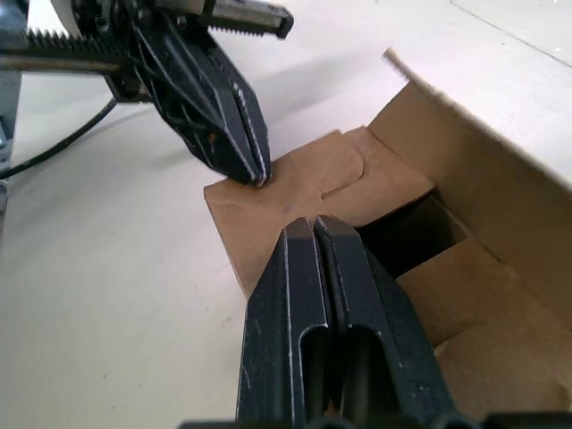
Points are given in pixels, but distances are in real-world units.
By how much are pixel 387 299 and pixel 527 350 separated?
42 millimetres

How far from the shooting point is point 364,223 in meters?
0.107

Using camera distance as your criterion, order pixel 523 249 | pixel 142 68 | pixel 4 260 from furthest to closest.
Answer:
pixel 4 260 → pixel 142 68 → pixel 523 249

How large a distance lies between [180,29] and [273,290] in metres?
0.106

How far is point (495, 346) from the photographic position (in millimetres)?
81

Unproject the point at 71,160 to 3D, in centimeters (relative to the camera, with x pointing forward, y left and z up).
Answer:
(23.0, 14.3, 3.5)

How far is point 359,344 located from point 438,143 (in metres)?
0.071

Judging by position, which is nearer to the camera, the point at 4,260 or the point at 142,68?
the point at 142,68

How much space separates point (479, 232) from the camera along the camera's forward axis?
97 millimetres

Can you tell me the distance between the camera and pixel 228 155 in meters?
0.116

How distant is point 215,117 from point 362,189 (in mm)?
53

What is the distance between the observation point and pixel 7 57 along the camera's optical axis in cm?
11.0

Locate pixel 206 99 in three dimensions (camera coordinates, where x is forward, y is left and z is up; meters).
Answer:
(0.113, 0.026, 0.037)

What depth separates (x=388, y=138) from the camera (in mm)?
123

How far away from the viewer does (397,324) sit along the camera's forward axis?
0.200 feet

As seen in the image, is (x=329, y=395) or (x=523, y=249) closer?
(x=329, y=395)

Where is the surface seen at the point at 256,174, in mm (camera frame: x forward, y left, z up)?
(118, 10, 13)

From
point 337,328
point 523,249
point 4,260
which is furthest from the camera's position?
point 4,260

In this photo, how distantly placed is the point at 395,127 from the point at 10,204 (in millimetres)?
229

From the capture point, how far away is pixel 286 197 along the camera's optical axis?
12.0 cm

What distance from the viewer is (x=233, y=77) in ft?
0.417

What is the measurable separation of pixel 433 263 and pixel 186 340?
0.108 meters

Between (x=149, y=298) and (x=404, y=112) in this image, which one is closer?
(x=404, y=112)
